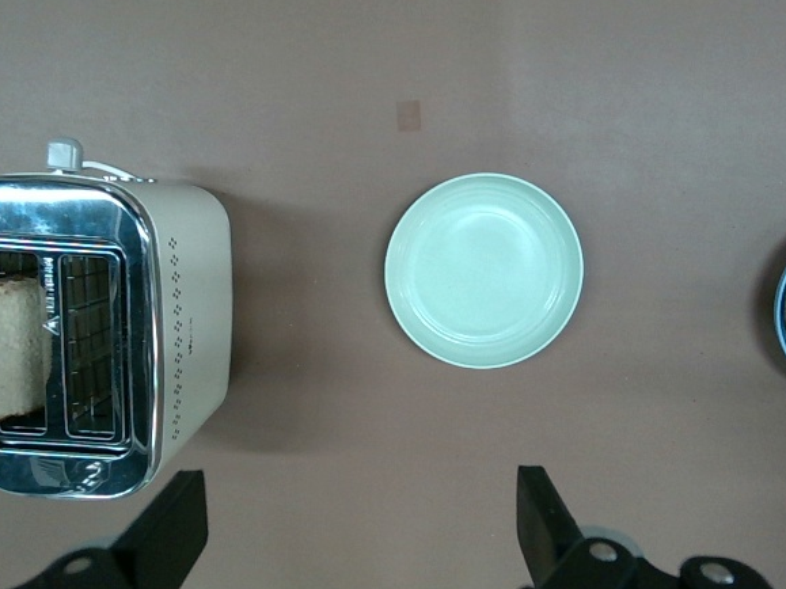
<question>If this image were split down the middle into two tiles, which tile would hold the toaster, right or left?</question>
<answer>left</answer>
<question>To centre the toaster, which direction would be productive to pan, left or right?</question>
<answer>left</answer>
